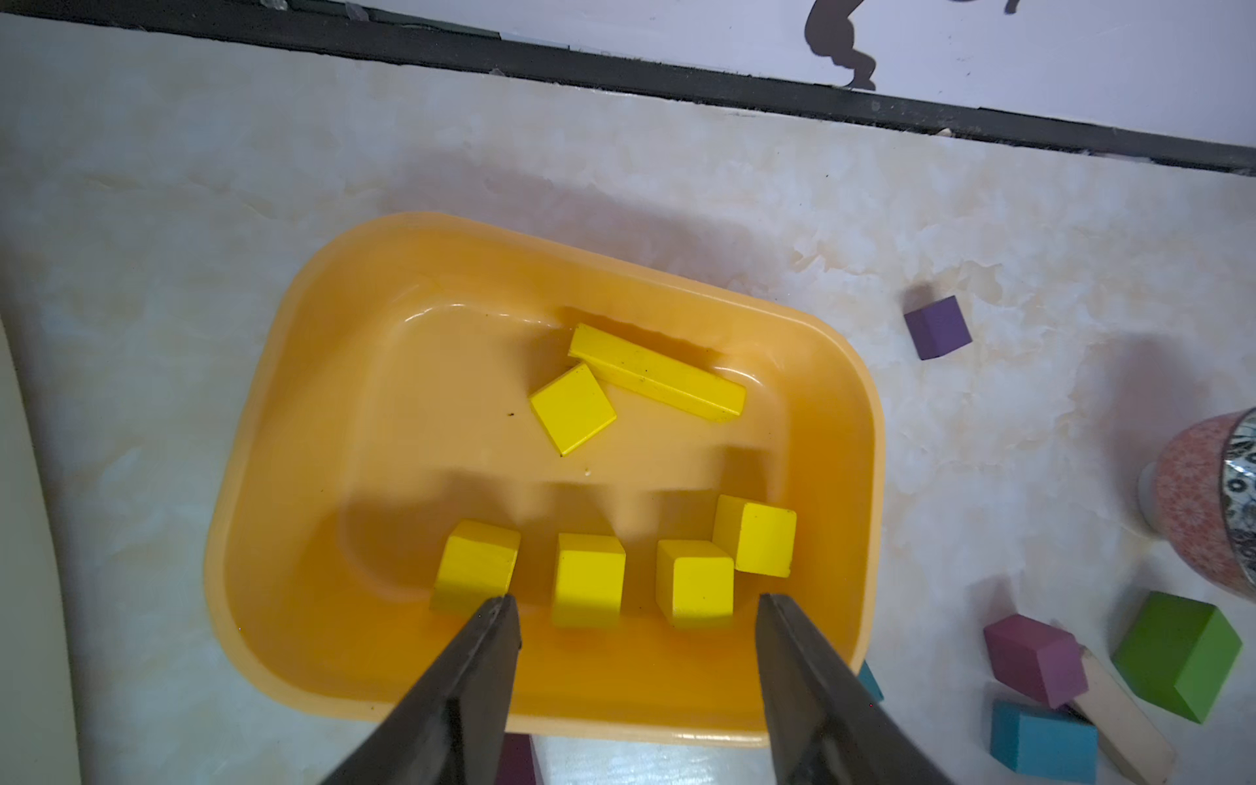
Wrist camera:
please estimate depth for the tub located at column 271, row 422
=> The tub located at column 271, row 422 sits about 15.0 centimetres away.
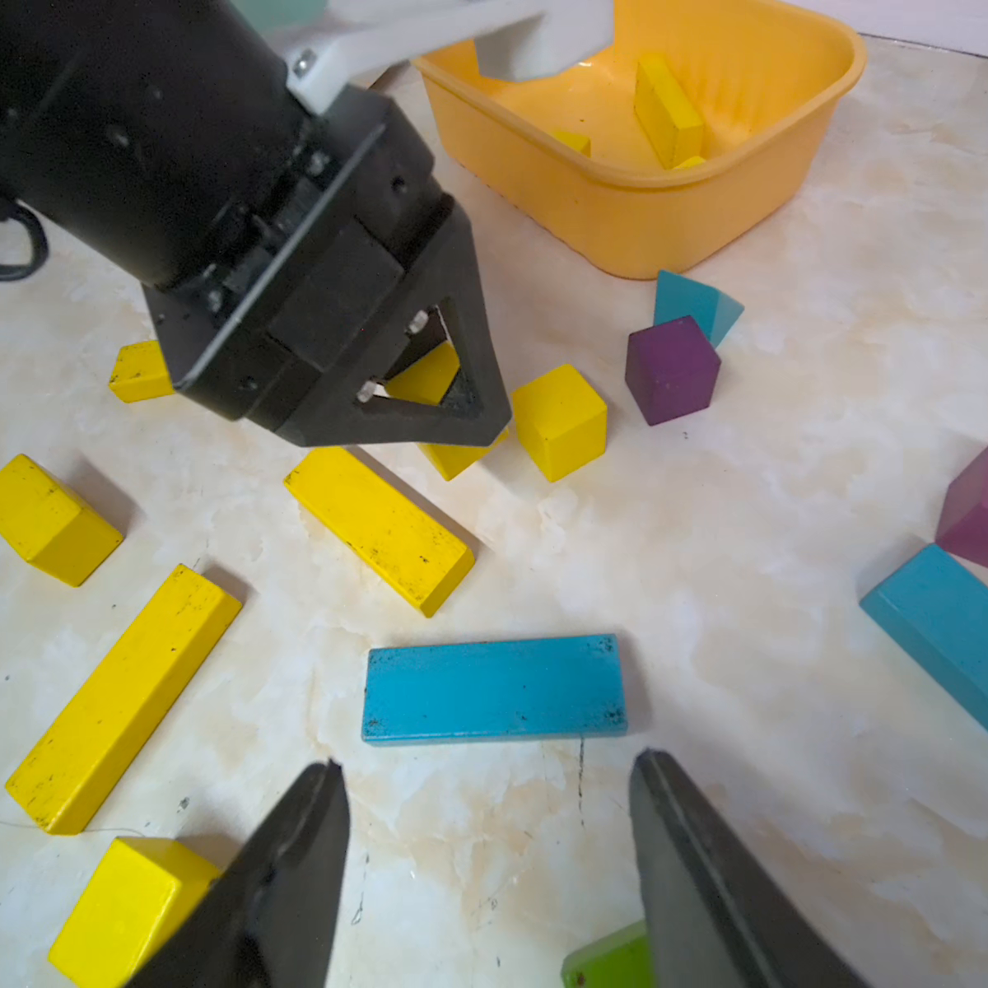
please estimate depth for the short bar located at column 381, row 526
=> The short bar located at column 381, row 526 sits about 23.1 centimetres away.
